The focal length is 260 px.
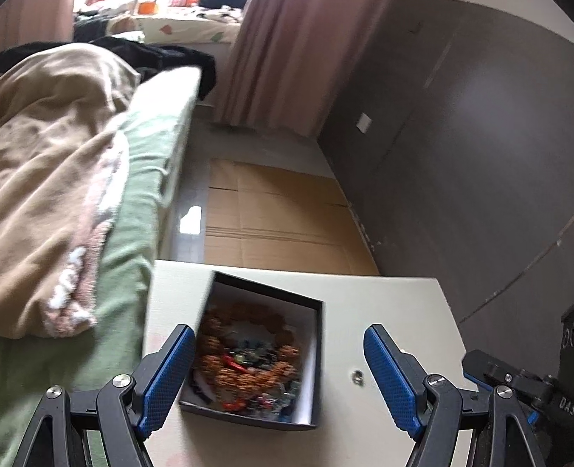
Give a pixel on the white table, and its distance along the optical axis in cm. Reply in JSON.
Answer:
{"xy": [382, 302], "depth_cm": 33.4}

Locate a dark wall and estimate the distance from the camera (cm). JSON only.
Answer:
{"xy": [467, 153], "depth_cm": 67.4}

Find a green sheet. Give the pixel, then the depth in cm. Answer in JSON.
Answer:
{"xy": [128, 234], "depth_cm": 28.4}

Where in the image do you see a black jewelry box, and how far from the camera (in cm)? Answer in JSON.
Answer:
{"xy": [314, 344], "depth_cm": 21.2}

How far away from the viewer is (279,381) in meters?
0.19

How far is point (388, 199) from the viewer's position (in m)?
1.04

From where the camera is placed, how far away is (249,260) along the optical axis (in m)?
0.88

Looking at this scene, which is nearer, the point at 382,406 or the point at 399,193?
the point at 382,406

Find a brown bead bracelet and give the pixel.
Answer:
(251,370)

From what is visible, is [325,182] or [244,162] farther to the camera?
[325,182]

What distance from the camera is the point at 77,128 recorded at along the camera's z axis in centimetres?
28.9

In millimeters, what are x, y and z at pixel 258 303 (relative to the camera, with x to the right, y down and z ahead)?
(-26, 64, 234)

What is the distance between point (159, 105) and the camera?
548 mm

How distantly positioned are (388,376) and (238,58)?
1470 millimetres

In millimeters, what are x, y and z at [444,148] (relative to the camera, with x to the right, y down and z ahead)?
(553, -310, 766)

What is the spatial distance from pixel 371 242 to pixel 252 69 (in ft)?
3.50

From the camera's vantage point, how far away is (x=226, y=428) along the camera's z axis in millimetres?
174

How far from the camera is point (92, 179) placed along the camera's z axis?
0.28 m

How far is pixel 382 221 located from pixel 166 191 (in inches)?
34.21

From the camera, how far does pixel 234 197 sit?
1078 mm

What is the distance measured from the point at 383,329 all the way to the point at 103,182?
36.4 cm

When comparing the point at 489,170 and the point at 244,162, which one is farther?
the point at 244,162
